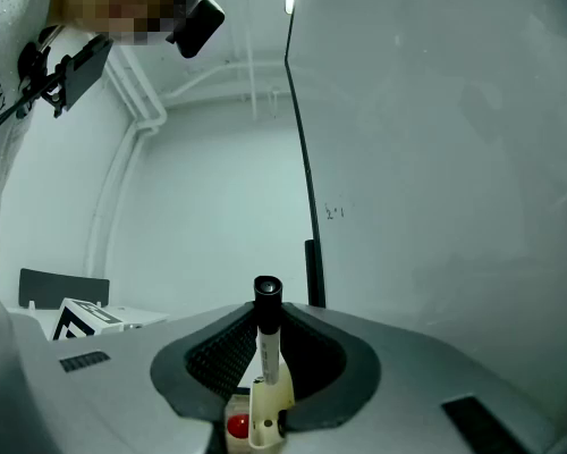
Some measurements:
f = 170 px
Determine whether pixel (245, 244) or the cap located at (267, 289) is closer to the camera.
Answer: That would be the cap located at (267, 289).
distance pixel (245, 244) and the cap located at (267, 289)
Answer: Around 1.52 meters.
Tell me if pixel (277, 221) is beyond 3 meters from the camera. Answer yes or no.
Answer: No
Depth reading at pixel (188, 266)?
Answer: Estimated at 1.48 meters.
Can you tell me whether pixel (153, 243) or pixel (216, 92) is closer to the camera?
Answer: Pretty sure it's pixel (153, 243).
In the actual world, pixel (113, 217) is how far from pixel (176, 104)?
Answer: Straight line: 1.85 meters.
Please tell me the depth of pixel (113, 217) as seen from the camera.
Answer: Its depth is about 1.32 meters.
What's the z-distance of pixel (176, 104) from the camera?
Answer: About 1.90 meters from the camera.
